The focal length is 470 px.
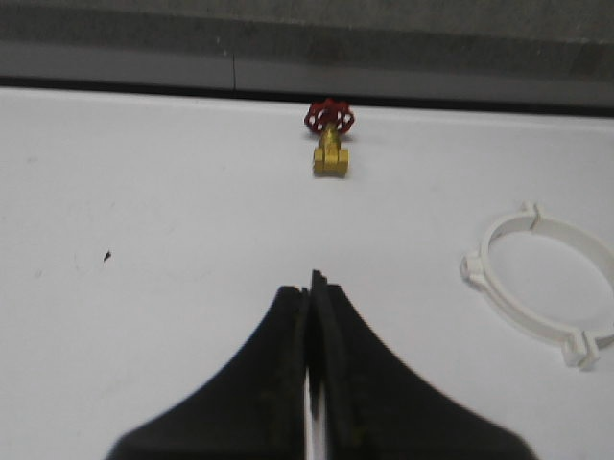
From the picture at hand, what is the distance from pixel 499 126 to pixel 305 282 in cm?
32.1

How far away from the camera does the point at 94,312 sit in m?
0.354

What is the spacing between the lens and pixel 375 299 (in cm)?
38.0

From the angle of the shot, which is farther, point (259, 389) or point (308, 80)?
point (308, 80)

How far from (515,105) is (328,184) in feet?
0.897

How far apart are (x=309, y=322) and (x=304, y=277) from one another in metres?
0.277

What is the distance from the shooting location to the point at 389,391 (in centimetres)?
7.2

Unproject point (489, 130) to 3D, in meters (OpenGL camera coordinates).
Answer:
(0.211, 0.090, -0.548)

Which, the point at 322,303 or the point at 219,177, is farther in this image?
the point at 219,177

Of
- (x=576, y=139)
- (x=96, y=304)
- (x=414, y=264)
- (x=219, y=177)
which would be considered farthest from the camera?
(x=576, y=139)

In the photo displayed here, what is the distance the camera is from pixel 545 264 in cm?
41.8

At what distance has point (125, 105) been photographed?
0.531 m

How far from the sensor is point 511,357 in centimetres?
35.2

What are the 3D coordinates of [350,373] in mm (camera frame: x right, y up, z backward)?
(7, -27, -78)

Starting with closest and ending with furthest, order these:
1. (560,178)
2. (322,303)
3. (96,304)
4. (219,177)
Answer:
(322,303) → (96,304) → (219,177) → (560,178)

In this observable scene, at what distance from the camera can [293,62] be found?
524 millimetres

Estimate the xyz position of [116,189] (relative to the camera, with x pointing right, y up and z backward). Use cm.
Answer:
(-17.9, 1.8, -44.4)

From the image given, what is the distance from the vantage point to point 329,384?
8.0 centimetres

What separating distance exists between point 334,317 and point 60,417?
28.0cm

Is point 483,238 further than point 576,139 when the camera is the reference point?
No

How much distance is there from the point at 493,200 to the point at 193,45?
13.78 inches

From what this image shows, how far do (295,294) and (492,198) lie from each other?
0.402 meters

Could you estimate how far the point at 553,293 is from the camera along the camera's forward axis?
1.303 ft
